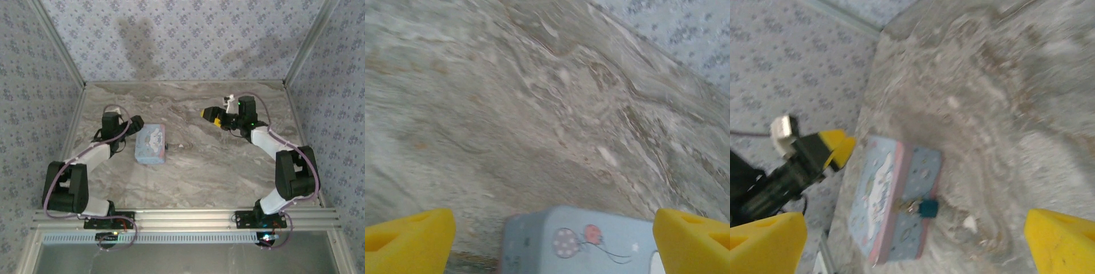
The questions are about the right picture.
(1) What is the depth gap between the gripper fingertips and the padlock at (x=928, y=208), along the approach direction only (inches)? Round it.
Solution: 7 in
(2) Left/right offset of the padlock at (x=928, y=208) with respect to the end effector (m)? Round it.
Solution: right: 0.02 m
